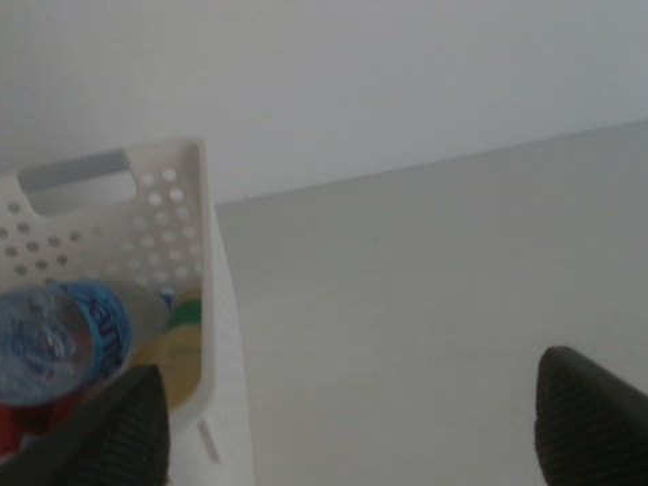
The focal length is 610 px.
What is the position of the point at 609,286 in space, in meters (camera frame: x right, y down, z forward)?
(0.212, 0.033, 0.451)

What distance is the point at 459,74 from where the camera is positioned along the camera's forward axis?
587 mm

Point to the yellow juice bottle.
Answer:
(177,373)

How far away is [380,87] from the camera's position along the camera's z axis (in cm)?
58.4

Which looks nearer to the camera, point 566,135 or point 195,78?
point 195,78

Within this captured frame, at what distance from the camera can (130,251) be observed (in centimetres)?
43.9

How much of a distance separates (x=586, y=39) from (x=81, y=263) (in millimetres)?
494

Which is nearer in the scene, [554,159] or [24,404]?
[24,404]

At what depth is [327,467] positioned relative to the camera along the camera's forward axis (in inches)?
14.21

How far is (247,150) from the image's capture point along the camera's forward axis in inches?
23.80

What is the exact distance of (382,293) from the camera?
49.2cm

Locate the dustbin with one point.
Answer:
(197,255)

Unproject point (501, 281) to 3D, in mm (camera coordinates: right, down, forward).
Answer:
(139, 30, 478)

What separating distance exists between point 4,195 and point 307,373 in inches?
9.21

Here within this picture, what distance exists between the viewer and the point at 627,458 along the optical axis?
3.38 inches

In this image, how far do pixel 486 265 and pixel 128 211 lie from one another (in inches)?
11.05

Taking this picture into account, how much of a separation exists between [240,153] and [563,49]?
0.33 m

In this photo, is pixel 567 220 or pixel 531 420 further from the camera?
pixel 567 220

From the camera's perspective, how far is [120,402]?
9.9 centimetres

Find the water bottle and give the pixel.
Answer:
(34, 338)
